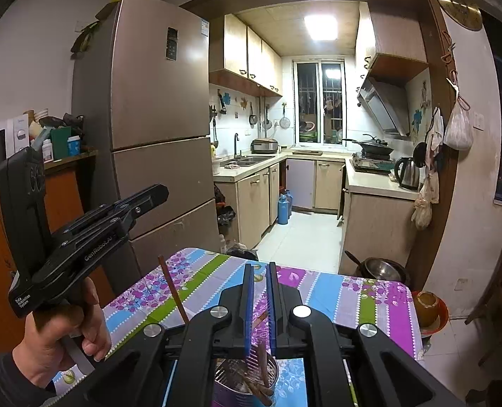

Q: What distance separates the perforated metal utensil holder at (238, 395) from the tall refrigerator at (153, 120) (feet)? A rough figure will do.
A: 3
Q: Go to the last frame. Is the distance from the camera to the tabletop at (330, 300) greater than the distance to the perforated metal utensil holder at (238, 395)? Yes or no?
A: yes
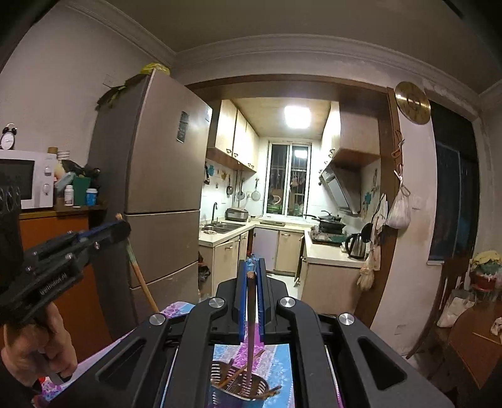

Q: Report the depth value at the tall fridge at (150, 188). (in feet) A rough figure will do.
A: 3
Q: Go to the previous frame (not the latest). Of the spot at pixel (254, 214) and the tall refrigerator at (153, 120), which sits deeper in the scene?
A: spot at pixel (254, 214)
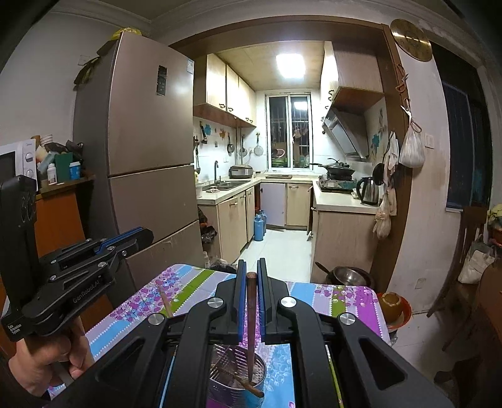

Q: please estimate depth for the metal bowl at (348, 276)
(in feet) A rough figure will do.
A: 4
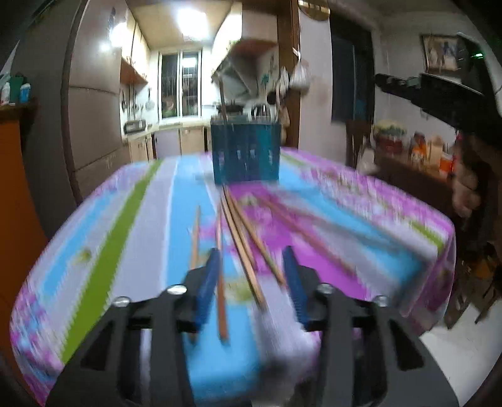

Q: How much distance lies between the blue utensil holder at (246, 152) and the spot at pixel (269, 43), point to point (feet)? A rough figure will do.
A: 6
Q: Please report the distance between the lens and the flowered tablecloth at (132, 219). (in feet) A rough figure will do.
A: 1
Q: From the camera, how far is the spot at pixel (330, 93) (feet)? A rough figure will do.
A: 4
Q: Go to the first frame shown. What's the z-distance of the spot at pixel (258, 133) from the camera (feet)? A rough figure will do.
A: 10
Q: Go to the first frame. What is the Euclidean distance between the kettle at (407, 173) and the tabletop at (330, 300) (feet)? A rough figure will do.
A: 4
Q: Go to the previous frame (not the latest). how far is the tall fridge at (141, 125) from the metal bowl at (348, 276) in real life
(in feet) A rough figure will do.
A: 5
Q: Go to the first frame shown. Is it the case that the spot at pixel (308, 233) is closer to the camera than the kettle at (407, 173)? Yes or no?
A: no
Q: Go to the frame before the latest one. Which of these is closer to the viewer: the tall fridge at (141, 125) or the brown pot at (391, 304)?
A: tall fridge
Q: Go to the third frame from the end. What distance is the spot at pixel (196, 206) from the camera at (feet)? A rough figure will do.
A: 4
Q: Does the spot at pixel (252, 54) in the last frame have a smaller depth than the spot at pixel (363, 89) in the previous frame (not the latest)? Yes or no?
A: no
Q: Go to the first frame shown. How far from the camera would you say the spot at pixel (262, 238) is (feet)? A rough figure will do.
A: 8
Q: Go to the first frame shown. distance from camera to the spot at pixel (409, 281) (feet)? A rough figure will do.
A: 3
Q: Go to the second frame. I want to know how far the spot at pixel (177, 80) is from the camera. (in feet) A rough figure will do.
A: 4
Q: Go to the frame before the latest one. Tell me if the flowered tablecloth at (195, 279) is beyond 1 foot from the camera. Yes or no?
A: yes
